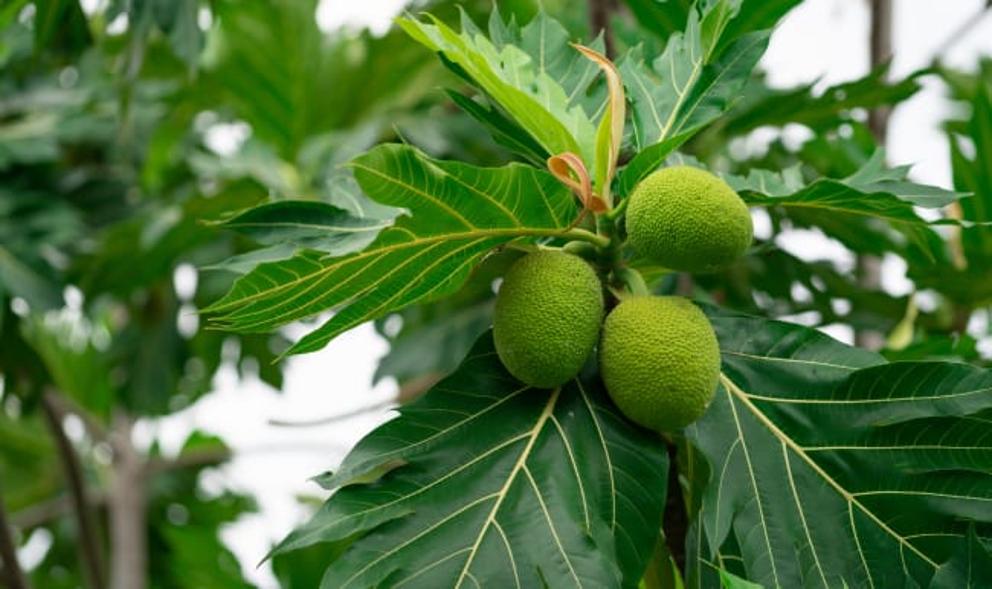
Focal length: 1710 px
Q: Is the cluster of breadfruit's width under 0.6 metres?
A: Yes
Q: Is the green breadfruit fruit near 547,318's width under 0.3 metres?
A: Yes
